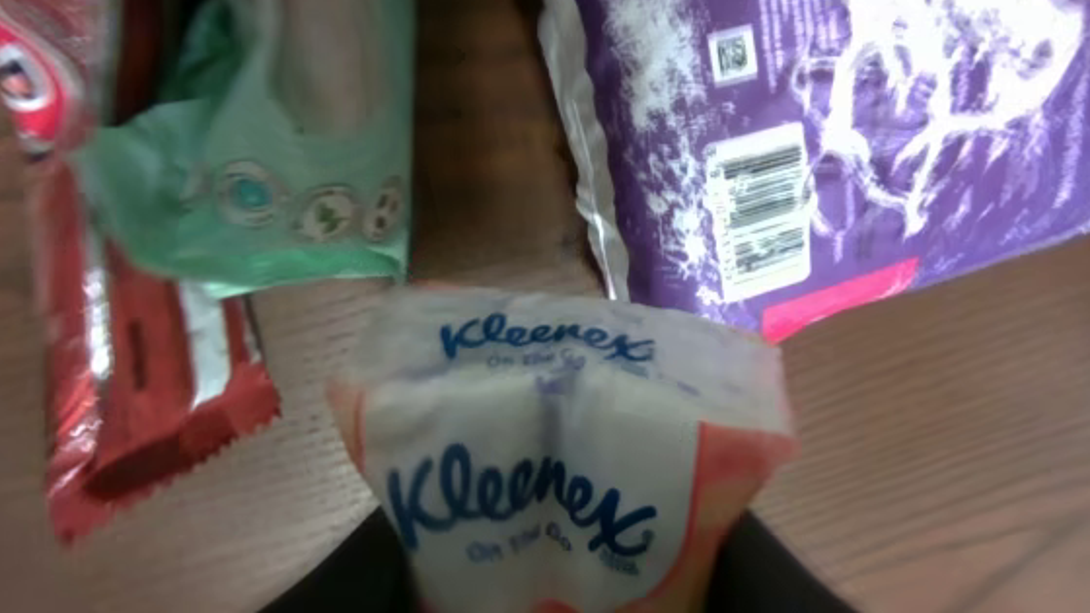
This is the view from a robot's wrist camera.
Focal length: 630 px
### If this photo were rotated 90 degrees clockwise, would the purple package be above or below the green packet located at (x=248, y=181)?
below

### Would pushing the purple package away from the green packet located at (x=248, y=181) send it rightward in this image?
yes

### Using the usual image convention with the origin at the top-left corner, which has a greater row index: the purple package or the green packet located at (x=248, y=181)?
the green packet

